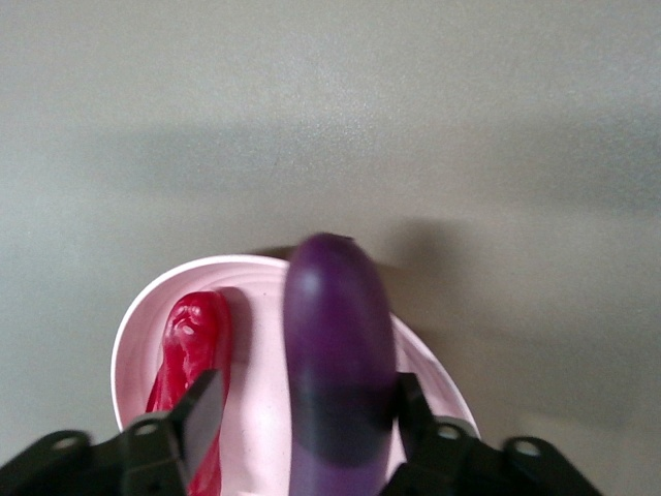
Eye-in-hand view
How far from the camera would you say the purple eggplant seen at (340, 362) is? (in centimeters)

The purple eggplant seen at (340, 362) has a depth from the camera of 12.1 centimeters.

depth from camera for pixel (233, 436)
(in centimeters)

Seen from the camera, pixel (233, 436) lies at a depth of 22.5 centimeters.

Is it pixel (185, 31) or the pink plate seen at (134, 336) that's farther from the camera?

Of pixel (185, 31) and the pink plate seen at (134, 336), the one with the larger depth is the pink plate seen at (134, 336).

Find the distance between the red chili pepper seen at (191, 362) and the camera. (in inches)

The red chili pepper seen at (191, 362) has a depth from the camera of 7.2 inches.

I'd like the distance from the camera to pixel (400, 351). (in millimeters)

In camera coordinates, pixel (400, 351) has a depth of 167 millimeters.

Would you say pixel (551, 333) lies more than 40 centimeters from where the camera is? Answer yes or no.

no

